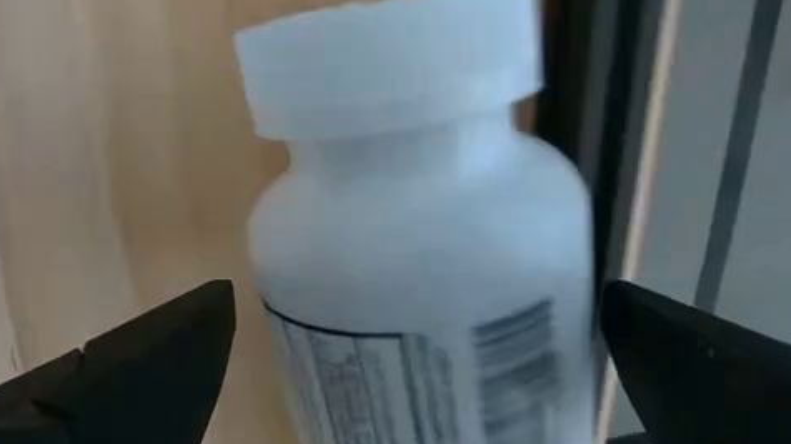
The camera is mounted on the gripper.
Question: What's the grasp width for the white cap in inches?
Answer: ~0.7 inches

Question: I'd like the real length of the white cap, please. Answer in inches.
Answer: ~2.0 inches

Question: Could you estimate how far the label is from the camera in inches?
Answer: ~3.7 inches

